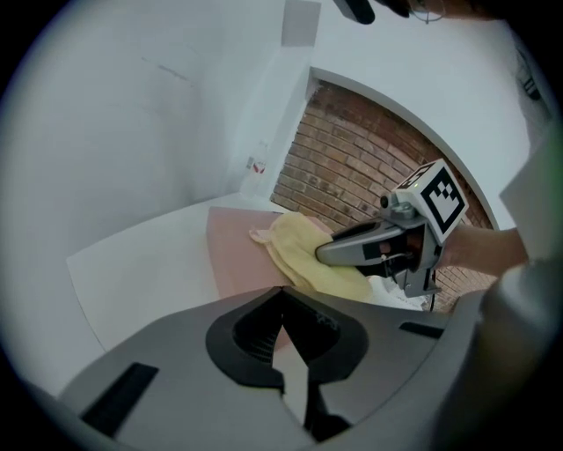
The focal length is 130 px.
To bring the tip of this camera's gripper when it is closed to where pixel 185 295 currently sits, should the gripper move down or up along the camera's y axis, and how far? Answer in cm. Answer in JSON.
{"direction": "down", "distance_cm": 4.1}

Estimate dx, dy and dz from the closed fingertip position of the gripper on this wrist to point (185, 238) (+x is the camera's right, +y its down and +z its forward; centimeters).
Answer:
(-18.6, -2.7, 11.2)

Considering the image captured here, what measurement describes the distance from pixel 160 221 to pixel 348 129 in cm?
83.3

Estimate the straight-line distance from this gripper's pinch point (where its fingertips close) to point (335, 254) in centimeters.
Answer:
7.5

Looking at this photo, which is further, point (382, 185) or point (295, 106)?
point (382, 185)

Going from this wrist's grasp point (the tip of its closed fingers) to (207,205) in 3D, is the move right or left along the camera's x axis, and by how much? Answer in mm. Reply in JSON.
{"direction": "left", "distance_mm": 211}

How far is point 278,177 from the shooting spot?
724 millimetres

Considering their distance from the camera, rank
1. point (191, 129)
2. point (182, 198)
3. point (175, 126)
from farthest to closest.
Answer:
point (182, 198)
point (191, 129)
point (175, 126)

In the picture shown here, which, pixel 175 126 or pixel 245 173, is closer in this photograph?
pixel 175 126

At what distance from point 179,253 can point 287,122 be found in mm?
628

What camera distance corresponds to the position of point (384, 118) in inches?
18.53

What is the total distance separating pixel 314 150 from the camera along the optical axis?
24.74 inches

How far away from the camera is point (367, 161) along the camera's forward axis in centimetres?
57.8

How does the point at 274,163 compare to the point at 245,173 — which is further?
the point at 274,163

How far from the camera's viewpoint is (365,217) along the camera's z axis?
0.672m

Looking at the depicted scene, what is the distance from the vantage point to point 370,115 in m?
0.489

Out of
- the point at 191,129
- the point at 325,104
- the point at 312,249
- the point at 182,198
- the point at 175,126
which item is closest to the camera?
the point at 312,249

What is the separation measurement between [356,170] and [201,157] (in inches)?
27.45

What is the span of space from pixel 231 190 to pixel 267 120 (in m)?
0.344

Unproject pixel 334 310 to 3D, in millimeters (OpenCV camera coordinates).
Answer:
(32, 50, 66)

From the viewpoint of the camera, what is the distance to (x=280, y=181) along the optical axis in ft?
2.392

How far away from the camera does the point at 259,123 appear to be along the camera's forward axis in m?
0.466

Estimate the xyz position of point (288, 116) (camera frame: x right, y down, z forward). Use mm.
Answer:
(43, -474, 490)

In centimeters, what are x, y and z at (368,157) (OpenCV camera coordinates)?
(45.9, -34.8, 56.9)

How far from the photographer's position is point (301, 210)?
2.478 feet

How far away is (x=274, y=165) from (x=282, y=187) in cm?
14.3
